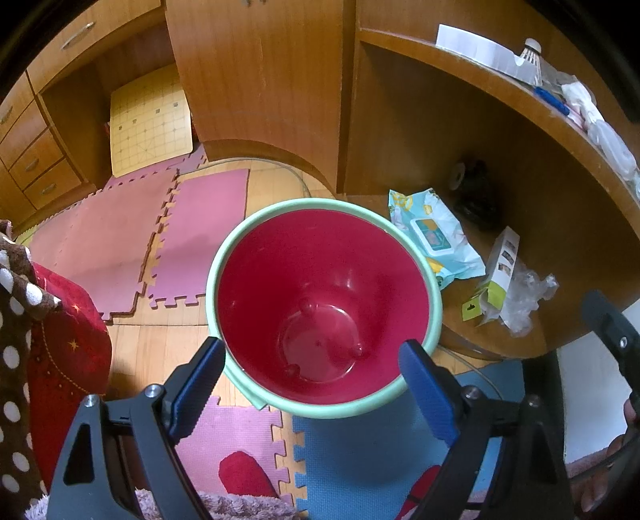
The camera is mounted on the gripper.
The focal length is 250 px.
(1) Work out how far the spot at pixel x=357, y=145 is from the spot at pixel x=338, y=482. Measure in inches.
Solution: 24.1
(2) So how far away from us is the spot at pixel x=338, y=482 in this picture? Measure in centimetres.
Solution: 32.4
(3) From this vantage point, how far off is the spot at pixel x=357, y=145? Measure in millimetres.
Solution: 385
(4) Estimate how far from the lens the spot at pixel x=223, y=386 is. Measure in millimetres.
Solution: 423
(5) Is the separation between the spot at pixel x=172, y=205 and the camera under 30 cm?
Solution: No
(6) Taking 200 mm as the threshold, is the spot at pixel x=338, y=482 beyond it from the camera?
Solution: Yes
